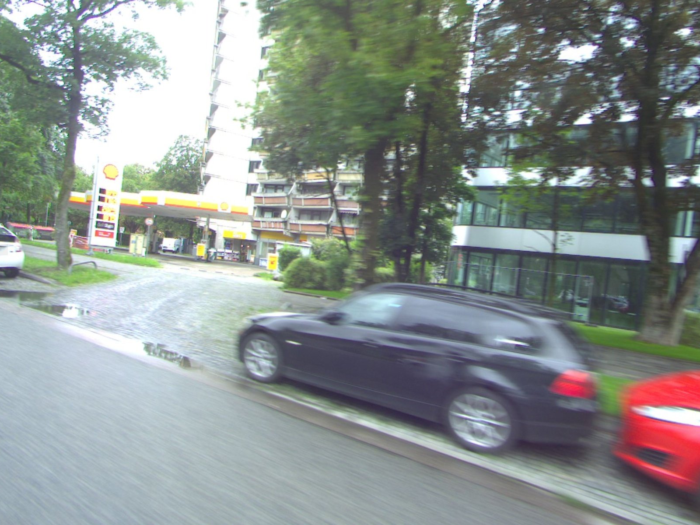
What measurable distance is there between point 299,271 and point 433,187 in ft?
20.4

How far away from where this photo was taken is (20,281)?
483 inches

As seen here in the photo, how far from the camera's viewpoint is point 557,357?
377 centimetres

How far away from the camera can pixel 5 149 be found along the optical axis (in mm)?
15949

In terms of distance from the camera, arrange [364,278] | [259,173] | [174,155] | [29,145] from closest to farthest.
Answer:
[364,278]
[29,145]
[259,173]
[174,155]

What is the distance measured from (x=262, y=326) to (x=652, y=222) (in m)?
10.8

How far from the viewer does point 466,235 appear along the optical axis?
25.2m

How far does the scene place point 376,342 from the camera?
4452 mm

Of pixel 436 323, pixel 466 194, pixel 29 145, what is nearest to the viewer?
pixel 436 323

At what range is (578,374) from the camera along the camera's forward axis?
12.2 feet

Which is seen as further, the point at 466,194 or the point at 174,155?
the point at 174,155

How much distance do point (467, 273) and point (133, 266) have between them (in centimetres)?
1759

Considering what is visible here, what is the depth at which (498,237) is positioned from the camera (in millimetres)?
24197

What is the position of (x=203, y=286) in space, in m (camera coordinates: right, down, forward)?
(-4.92, 0.79, 14.57)

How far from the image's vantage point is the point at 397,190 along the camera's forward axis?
1511 centimetres

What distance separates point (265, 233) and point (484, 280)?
30.7 m

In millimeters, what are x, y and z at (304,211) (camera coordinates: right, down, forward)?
(-5245, -5665, 50137)

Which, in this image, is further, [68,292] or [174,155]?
[174,155]

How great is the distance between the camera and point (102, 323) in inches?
308

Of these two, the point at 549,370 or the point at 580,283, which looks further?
the point at 580,283

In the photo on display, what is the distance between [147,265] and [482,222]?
19.1m

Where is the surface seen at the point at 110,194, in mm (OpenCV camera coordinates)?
(-13364, -3659, 24442)

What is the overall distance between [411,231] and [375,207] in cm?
697
